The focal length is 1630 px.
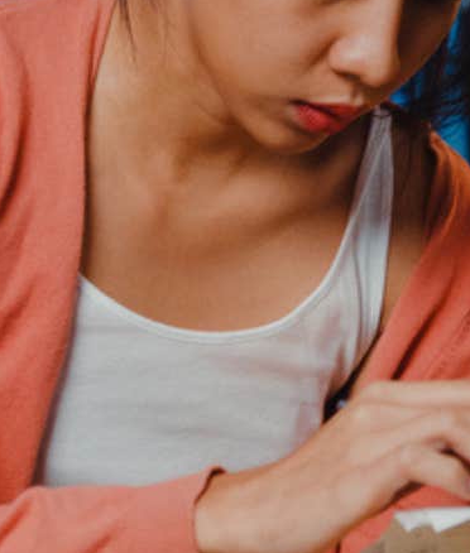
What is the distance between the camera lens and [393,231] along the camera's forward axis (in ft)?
3.68

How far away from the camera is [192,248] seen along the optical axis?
3.54 ft

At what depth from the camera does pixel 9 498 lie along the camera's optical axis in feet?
3.26

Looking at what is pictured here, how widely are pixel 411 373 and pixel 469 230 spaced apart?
0.36 feet

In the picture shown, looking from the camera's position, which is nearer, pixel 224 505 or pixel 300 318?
pixel 224 505

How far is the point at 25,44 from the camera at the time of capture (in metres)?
1.00

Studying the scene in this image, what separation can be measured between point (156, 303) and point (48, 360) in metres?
0.10

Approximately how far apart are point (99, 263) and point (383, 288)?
0.68 feet

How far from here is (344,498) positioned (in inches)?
29.5

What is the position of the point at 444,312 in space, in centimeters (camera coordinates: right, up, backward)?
(14, -2, -109)

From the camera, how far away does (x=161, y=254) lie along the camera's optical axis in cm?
106

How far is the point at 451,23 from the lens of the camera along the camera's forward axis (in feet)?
3.19

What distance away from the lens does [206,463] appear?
1078mm

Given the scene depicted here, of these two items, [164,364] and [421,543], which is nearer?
[421,543]

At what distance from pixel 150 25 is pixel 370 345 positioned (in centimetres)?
27

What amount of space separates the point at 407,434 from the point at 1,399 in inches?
12.2

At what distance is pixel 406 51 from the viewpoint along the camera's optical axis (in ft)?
3.08

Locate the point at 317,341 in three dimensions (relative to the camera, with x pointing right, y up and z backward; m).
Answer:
(0.06, -0.04, -1.10)

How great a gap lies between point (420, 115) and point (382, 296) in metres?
0.13

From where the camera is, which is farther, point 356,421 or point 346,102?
point 346,102

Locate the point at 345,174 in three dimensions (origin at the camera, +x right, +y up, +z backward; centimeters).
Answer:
(8, 7, -113)
